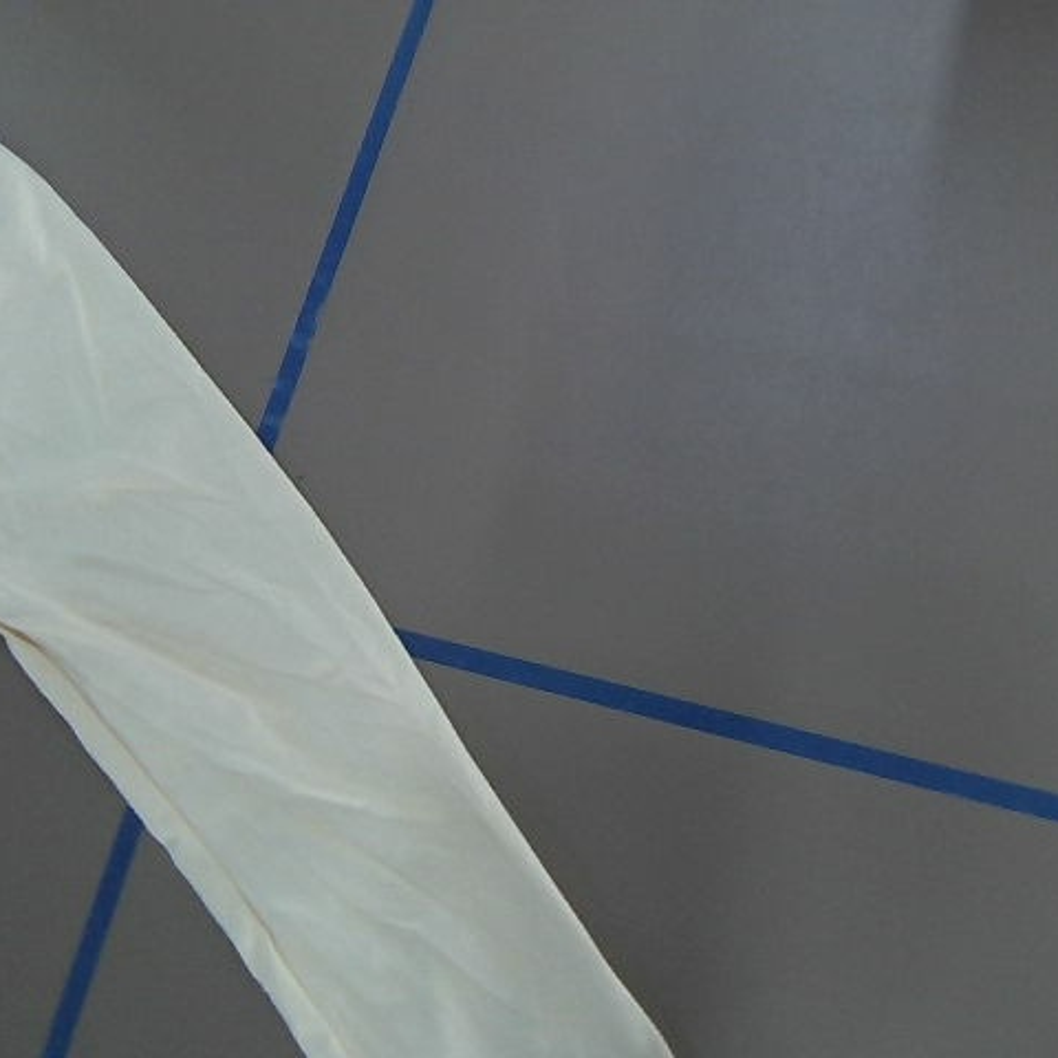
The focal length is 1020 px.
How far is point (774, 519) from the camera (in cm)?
41.3
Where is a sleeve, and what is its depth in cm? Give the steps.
Location: (76, 474)
Edges: (70, 724), (322, 528)
Apparent size = sqrt((322 - 70)^2 + (724 - 528)^2) = 319 px
Actual size ≈ 12.9 cm
Distance from the camera = focal length * actual size / apparent size = 1020 * 12.9 / 319 = 41.2 cm
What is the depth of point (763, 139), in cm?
45.7
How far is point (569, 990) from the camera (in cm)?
37.3
